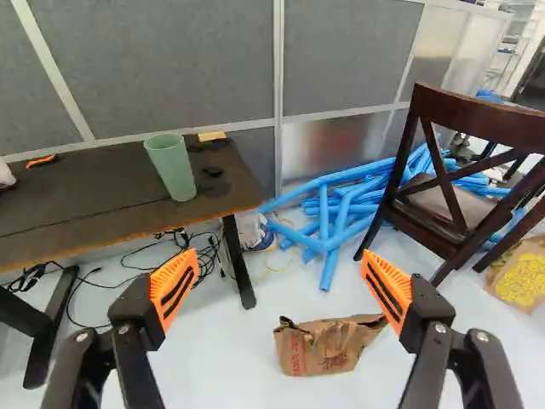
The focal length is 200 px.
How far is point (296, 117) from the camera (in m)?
1.13
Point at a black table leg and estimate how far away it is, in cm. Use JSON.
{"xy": [249, 300], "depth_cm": 99.5}
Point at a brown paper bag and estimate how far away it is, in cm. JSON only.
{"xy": [320, 347], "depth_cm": 69.6}
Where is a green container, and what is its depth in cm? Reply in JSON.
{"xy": [179, 170], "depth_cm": 53.6}
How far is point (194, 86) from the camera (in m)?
0.86
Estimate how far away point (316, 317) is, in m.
0.96
